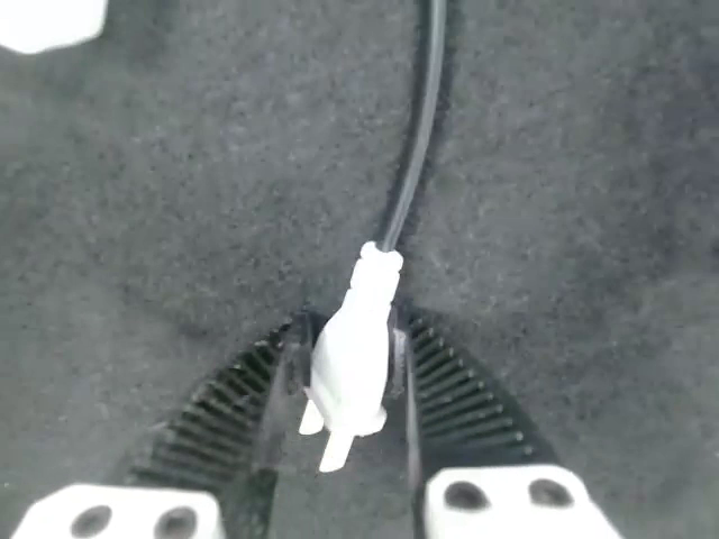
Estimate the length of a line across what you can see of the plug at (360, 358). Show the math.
Actual span ≈ 1.8 cm
Edge pixels: (313, 352), (387, 362)
Span in the image = √((387 − 313)² + (362 − 352)²) = 75 px
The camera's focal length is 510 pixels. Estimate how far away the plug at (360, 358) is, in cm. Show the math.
Depth = focal length × actual span / span in the image = 510 × 1.8 / 75 = 12.2 cm
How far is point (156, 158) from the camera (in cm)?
10.3
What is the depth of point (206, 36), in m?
0.091
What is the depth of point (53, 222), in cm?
11.1
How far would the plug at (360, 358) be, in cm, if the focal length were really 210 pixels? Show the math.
Depth = focal length × actual span / span in the image = 210 × 1.8 / 75 = 5.0 cm
